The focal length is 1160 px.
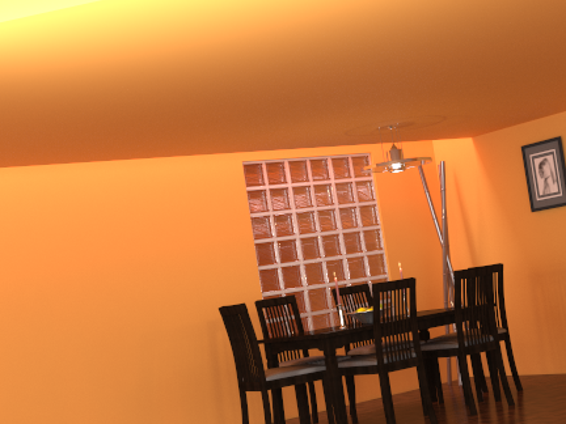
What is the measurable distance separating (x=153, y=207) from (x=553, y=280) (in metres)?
2.69

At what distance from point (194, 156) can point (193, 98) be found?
7.92 feet

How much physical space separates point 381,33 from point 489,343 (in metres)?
2.73

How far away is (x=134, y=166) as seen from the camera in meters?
7.24

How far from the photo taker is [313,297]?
7.85m

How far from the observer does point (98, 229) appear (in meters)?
7.05

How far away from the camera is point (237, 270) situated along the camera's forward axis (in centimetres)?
754

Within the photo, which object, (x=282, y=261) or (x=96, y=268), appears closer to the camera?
(x=96, y=268)

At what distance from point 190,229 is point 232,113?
190cm

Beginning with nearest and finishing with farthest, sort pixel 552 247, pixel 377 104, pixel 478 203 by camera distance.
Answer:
pixel 377 104, pixel 552 247, pixel 478 203

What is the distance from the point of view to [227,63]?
442cm

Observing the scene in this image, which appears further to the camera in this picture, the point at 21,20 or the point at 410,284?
the point at 410,284

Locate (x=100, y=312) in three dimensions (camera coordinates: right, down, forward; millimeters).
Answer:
(-1084, 598, 6985)

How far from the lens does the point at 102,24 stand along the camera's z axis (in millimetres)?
3578

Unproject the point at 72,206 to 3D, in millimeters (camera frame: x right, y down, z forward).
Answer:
(-1243, -34, 6984)

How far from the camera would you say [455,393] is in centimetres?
755

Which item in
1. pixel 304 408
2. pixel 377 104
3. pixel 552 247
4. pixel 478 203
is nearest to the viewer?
pixel 377 104

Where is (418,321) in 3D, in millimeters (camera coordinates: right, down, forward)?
(764, 616, 6500)

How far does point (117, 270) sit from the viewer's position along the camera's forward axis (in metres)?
7.08

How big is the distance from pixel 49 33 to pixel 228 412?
13.7 feet

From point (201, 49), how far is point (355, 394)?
428 cm

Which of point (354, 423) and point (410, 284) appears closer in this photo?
point (410, 284)

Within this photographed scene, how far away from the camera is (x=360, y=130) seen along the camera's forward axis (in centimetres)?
694
